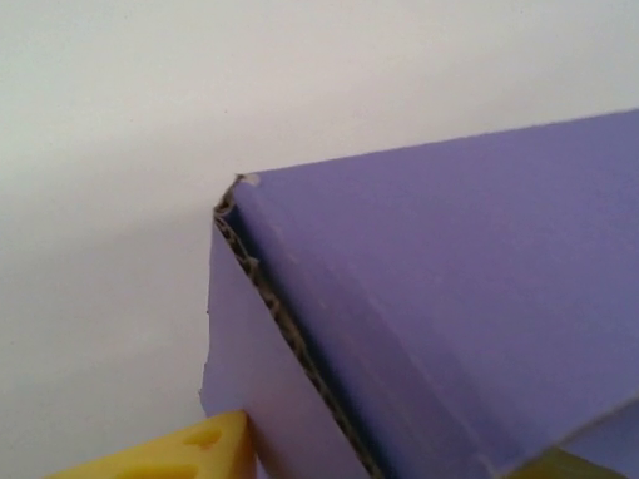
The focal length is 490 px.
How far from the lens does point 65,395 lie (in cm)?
13.7

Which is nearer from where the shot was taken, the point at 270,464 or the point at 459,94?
the point at 270,464

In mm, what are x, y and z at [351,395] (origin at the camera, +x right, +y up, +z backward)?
(4, -19, -58)

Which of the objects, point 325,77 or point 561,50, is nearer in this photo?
point 325,77

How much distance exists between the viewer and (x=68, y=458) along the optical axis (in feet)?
0.42

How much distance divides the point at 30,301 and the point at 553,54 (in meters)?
0.30

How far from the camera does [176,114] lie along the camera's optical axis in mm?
209

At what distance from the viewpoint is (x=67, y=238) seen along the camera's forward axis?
0.544 ft

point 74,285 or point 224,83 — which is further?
point 224,83

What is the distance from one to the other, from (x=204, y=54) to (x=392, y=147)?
0.327 feet

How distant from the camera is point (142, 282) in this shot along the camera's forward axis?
16.1 cm

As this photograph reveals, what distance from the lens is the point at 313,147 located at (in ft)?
0.69

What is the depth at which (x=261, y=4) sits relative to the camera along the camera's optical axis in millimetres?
269

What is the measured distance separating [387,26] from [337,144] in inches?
4.13

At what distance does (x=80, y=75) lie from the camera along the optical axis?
0.21 metres

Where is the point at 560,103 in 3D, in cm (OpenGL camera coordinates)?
(13.1, 7.4, -26.4)

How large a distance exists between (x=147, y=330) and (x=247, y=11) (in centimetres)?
18.6

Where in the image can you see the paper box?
[498,316]
